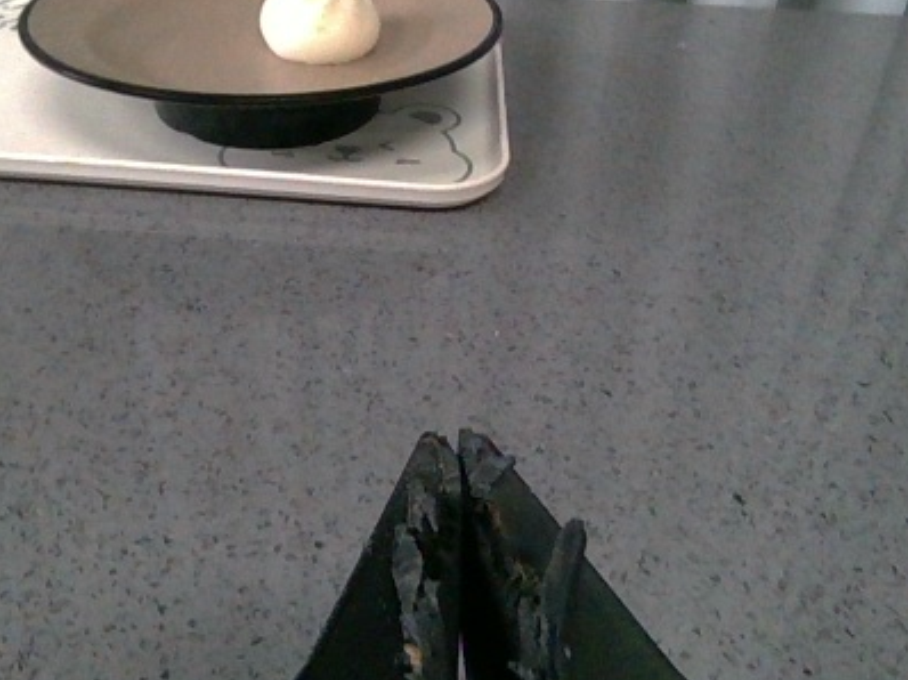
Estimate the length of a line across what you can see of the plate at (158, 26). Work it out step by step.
Real size: about 20.6 cm
Edge pixels: (18, 33), (486, 54)
Size in pixels = sqrt((486 - 18)^2 + (54 - 33)^2) = 468 px
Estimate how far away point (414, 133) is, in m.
0.43
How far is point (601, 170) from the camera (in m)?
0.41
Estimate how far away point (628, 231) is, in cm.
36.8
